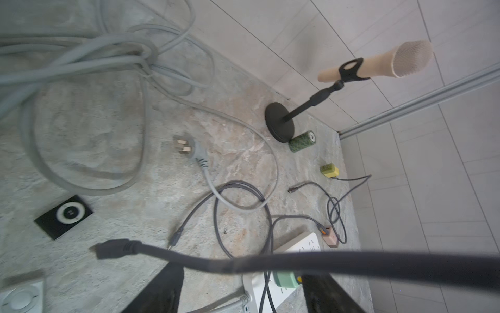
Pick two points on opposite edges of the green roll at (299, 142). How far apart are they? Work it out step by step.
Physical size ≈ 7.4 cm
Endpoints: (289, 148), (314, 135)
Apparent size = sqrt((314 - 289)^2 + (148 - 135)^2) = 28 px
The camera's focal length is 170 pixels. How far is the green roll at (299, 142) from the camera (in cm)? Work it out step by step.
Depth = focal length * physical size / apparent size = 170 * 7.4 / 28 = 44.9 cm
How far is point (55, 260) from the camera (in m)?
0.186
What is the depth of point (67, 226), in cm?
19.3
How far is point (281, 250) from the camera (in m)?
0.365
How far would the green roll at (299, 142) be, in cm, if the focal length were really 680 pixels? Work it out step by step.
Depth = focal length * physical size / apparent size = 680 * 7.4 / 28 = 179.7 cm
